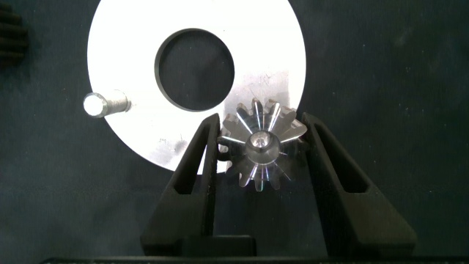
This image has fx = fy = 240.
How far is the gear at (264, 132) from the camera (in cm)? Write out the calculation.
Actual span ~ 3.9 cm
Edge pixels: (250, 180), (274, 100)
Span in the image = sqrt((274 - 250)**2 + (180 - 100)**2) = 84 px
Depth = focal length * actual span / span in the image = 240 * 3.9 / 84 = 11.1 cm
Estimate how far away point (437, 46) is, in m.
0.141
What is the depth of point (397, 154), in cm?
15.7
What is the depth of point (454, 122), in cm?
15.0
